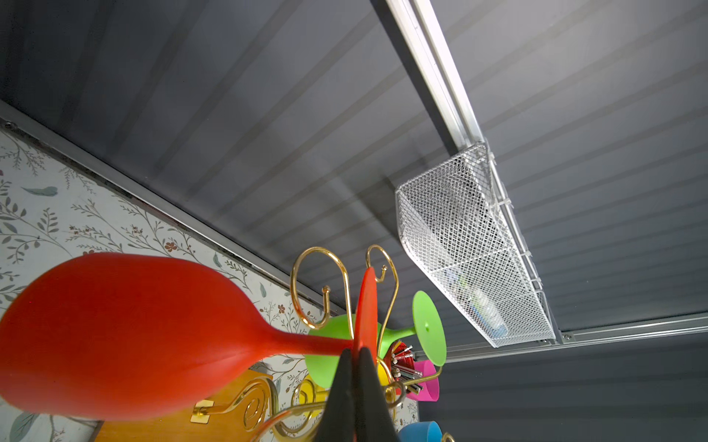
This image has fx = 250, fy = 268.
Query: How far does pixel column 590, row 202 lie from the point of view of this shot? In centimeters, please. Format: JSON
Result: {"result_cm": 38.3}
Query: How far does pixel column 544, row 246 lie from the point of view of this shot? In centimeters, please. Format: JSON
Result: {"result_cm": 46.5}
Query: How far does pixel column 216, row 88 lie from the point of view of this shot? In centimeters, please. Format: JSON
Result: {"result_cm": 30.3}
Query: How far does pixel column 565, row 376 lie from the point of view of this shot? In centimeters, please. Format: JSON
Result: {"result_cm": 70.3}
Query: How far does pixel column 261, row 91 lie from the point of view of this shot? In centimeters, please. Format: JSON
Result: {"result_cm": 30.1}
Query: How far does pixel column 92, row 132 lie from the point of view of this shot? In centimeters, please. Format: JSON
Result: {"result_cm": 36.1}
